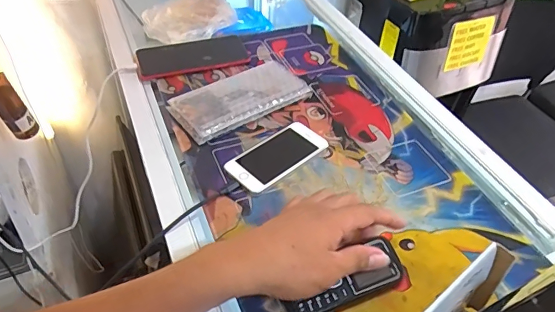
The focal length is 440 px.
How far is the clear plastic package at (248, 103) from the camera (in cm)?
58.0
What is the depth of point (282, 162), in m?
0.510
